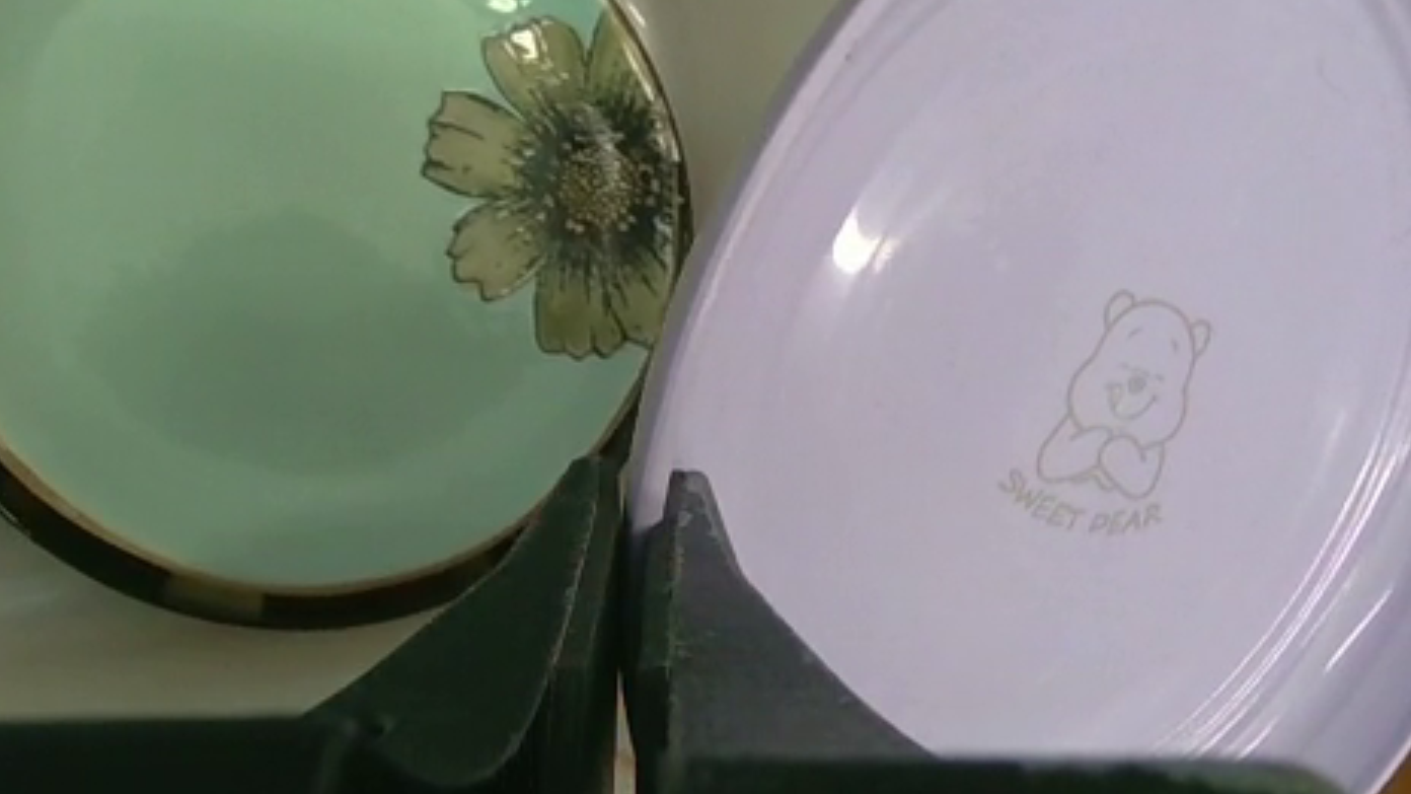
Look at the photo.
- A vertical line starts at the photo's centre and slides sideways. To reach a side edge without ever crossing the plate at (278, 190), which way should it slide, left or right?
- right
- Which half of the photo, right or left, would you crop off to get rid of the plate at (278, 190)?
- left
